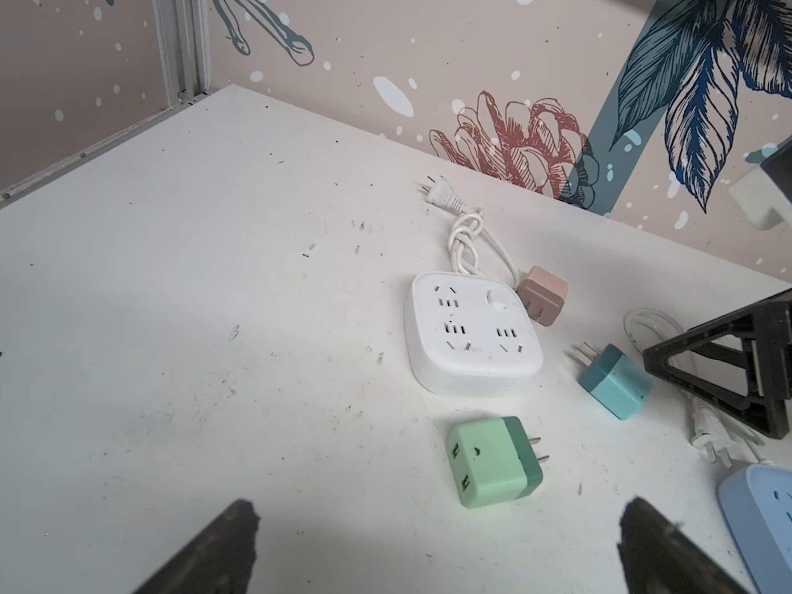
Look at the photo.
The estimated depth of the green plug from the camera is 21.6 centimeters.
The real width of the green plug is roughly 5.1 centimeters.
